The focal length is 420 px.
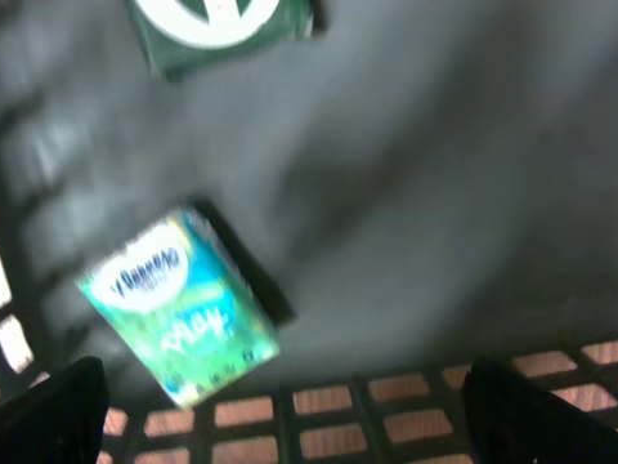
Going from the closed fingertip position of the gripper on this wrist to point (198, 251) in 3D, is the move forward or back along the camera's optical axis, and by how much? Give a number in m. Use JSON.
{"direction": "forward", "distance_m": 0.070}

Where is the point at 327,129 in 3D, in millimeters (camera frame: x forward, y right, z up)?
(181, 8, 44)

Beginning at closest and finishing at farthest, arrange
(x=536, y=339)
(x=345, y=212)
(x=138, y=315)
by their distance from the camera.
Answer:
(x=138, y=315) → (x=345, y=212) → (x=536, y=339)

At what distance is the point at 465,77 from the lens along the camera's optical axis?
18.4 centimetres

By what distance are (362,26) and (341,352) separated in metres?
0.147

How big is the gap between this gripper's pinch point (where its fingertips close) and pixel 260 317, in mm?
86

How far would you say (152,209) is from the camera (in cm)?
17.7

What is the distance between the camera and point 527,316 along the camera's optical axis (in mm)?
219

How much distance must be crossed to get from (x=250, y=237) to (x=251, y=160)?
0.034m

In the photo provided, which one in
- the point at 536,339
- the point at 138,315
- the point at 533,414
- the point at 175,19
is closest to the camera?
the point at 533,414

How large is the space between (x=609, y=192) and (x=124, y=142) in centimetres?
22.6

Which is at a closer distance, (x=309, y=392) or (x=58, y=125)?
(x=58, y=125)

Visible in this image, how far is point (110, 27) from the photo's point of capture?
6.16 inches

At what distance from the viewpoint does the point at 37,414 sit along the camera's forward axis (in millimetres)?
67

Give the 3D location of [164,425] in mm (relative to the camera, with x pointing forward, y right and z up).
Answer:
(183, -65, -87)

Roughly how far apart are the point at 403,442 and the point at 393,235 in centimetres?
8.9

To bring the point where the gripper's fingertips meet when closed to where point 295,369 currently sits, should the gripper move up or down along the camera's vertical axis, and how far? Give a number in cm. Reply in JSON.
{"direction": "down", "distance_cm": 3.3}

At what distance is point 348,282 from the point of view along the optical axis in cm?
20.0

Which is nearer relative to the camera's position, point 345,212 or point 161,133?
point 161,133

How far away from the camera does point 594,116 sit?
0.198m

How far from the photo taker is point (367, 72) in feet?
0.580

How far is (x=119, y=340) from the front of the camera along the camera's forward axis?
0.190 meters

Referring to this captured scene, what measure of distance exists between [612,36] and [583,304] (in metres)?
0.127

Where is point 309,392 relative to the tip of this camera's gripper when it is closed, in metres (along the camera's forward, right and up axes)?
(0.104, 0.007, -0.043)

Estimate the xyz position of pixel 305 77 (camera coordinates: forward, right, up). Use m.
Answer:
(0.173, -0.002, 0.064)

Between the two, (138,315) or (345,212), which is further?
(345,212)

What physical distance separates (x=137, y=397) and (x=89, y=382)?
12.6 centimetres
